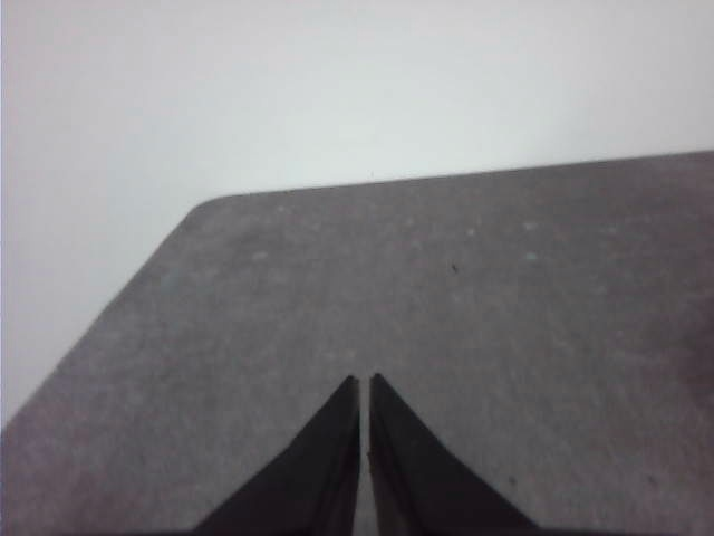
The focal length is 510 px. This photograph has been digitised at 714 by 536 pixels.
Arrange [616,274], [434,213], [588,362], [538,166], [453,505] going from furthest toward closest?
[538,166] > [434,213] > [616,274] > [588,362] > [453,505]

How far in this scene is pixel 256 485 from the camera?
3.05 inches

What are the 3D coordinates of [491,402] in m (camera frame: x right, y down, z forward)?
(0.082, 0.088, 0.332)

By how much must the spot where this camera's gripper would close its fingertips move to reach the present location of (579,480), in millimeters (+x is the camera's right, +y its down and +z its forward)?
(115, 85, 152)

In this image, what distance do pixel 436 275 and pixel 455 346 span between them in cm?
10.9

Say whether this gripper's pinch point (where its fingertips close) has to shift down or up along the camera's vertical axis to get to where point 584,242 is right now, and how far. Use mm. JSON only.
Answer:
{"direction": "up", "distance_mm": 55}

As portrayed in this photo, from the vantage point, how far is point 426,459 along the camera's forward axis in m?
0.083

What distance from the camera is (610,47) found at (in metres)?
0.635

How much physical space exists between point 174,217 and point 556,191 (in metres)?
0.531

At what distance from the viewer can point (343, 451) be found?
8.9 cm

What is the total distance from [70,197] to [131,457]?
1.784ft

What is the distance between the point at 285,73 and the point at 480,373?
481 millimetres

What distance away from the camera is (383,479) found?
0.099m

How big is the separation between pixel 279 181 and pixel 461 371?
0.455 m

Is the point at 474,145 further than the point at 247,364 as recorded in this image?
Yes

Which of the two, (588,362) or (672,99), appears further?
(672,99)

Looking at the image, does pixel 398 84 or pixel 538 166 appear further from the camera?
pixel 538 166

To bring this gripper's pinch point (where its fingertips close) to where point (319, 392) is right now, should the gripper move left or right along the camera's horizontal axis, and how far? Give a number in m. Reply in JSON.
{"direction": "left", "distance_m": 0.033}

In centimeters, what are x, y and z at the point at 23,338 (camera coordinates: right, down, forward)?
(-56.2, 11.6, 83.7)

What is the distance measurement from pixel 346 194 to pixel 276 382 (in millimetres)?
382

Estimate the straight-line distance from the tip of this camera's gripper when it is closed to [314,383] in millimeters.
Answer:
250

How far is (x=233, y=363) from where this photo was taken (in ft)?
1.294

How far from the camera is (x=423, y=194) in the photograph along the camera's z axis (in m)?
0.670

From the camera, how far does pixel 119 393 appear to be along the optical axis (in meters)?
0.377

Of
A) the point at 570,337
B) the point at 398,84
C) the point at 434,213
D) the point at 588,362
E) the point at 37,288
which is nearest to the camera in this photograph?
the point at 588,362

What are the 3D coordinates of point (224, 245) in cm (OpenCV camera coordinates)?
(-16.5, -2.8, 59.7)

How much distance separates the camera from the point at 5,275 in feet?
2.580
